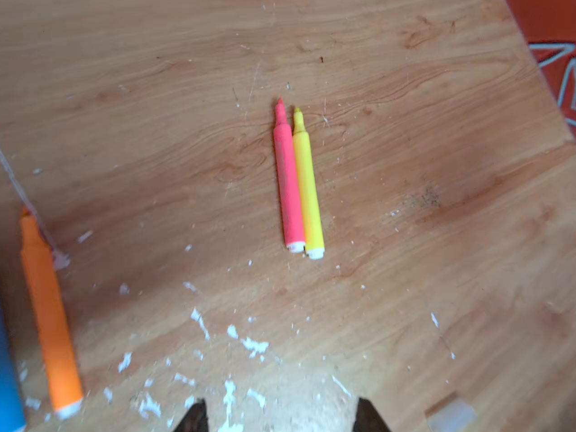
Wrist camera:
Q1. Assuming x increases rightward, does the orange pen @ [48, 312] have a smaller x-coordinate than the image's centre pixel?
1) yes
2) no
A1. 1

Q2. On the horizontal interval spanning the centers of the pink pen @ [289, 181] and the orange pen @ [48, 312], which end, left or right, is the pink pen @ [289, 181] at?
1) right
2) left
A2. 1

